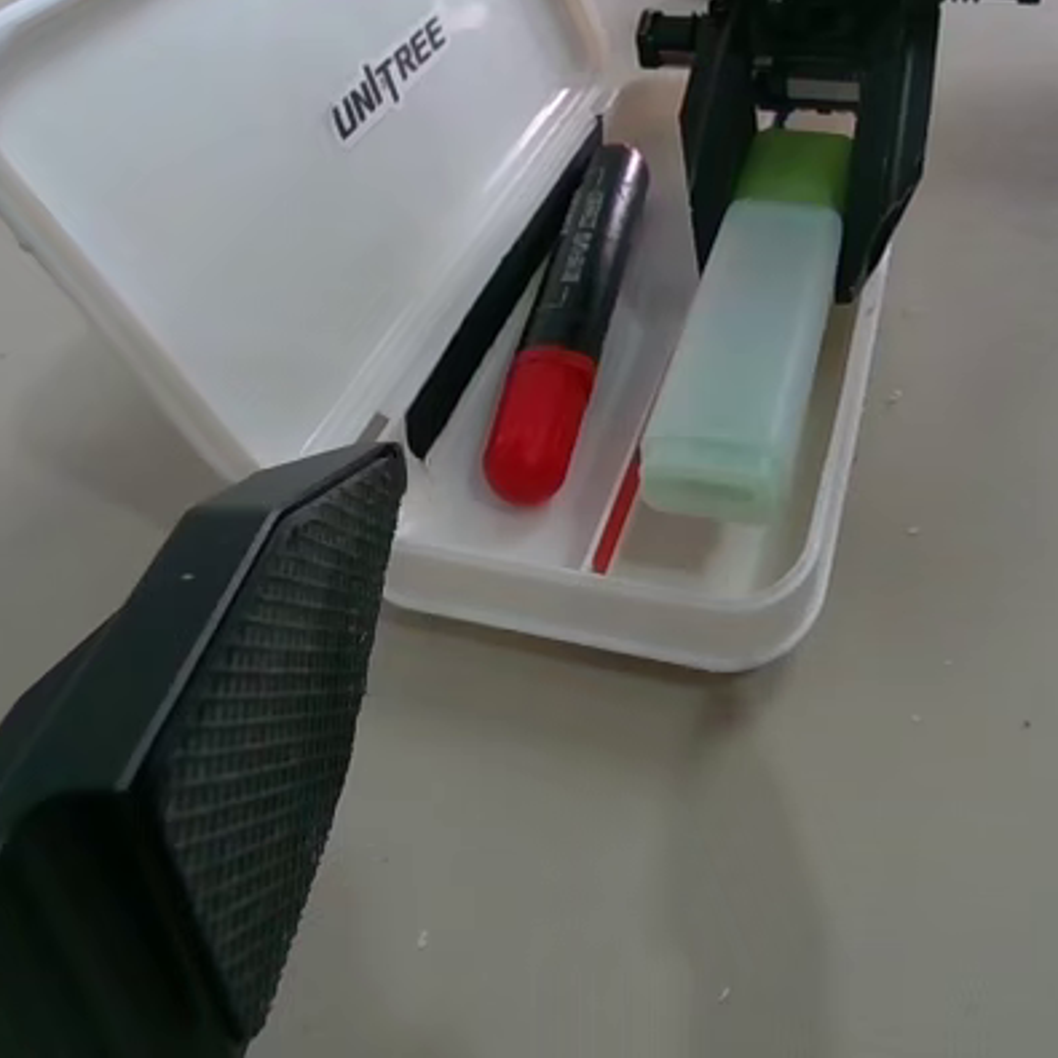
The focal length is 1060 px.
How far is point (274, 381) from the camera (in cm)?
18.9
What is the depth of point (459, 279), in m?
0.236
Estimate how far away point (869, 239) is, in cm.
22.1
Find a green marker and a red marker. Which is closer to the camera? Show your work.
Green marker: at (748, 349), depth ≈ 20.4 cm
Red marker: at (561, 333), depth ≈ 23.2 cm
Depths: 20.4 < 23.2
Answer: green marker
